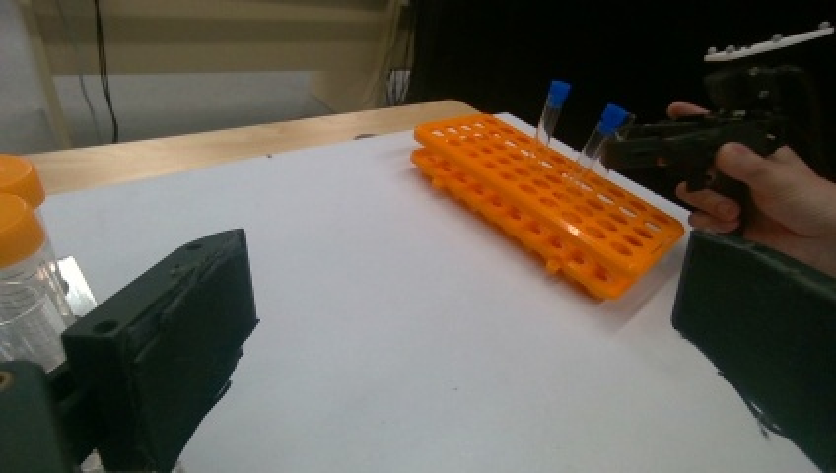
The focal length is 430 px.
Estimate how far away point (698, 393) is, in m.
0.291
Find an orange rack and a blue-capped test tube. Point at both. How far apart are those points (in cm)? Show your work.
Orange rack: at (600, 233), depth: about 33.9 cm
Blue-capped test tube: at (558, 89), depth: about 36.5 cm
Difference across the image: about 12.6 cm
Depth difference = 36.5 - 33.9 = 2.6 cm
Straight-line distance = sqrt(difference across the image^2 + depth difference^2) = sqrt(12.6^2 + 2.6^2) = 12.9 cm
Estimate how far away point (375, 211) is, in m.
0.378
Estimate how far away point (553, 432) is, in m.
0.244
